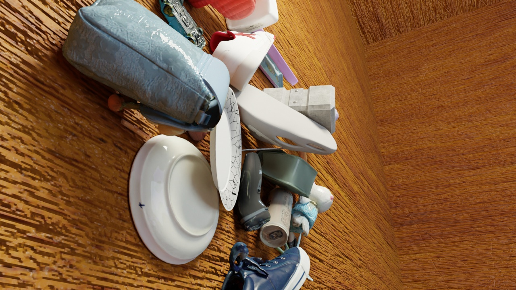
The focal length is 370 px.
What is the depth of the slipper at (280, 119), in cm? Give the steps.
Opposite edges: (235, 93), (335, 151)
True span parallel to the image plane ≈ 23.1 cm
Span in the image = √((335 - 235)² + (151 - 93)²) = 116 px
Distance from the camera = focal length × true span / span in the image = 370 × 23.1 / 116 = 73.7 cm
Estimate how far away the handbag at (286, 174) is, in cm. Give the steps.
Opposite edges: (256, 152), (316, 176)
True span parallel to the image plane ≈ 13.6 cm
Span in the image = √((316 - 256)² + (176 - 152)²) = 65 px
Distance from the camera = focal length × true span / span in the image = 370 × 13.6 / 65 = 77.4 cm
